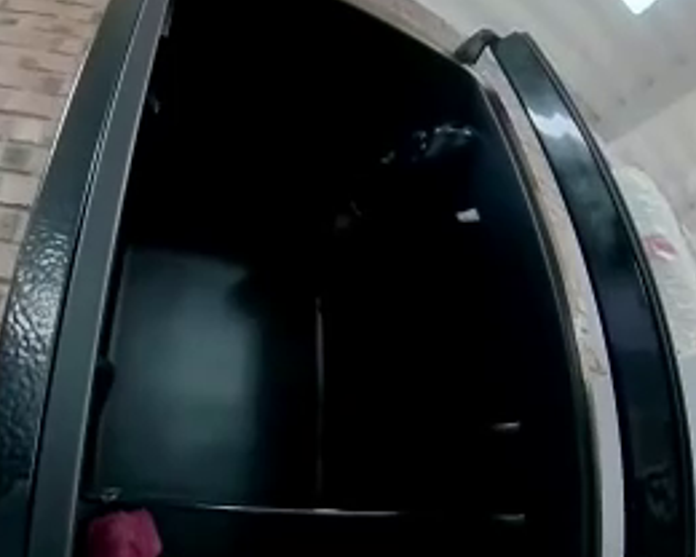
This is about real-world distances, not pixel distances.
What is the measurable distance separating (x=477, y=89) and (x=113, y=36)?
367 millimetres

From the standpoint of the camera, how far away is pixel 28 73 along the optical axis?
1.759 feet

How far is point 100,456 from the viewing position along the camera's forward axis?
12.77 inches

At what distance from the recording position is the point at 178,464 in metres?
0.373

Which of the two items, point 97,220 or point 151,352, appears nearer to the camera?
point 97,220

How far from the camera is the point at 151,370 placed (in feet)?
1.317

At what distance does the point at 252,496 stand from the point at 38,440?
14.96 inches

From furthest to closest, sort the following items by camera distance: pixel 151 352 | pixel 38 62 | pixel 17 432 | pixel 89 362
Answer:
pixel 38 62 → pixel 151 352 → pixel 89 362 → pixel 17 432

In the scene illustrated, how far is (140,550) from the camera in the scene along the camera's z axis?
0.228m

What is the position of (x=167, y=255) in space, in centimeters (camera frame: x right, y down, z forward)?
(-21.8, -3.5, 47.5)

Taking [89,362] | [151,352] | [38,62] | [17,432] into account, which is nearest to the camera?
[17,432]

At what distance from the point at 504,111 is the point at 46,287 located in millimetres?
461

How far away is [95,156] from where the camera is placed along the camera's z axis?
14.3 centimetres

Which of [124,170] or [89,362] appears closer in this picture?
[89,362]

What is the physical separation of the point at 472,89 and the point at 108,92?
385mm

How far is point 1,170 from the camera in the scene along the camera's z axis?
0.443m

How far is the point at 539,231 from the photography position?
36.0 centimetres

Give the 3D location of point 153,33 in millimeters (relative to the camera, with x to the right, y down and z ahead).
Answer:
(-96, -144, 203)

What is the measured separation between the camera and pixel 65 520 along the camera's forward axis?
0.083 m

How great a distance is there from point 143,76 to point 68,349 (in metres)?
0.148

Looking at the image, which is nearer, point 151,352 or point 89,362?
point 89,362

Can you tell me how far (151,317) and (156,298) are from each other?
2.6cm

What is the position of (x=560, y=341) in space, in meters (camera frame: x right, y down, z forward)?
(0.164, 0.041, 0.319)
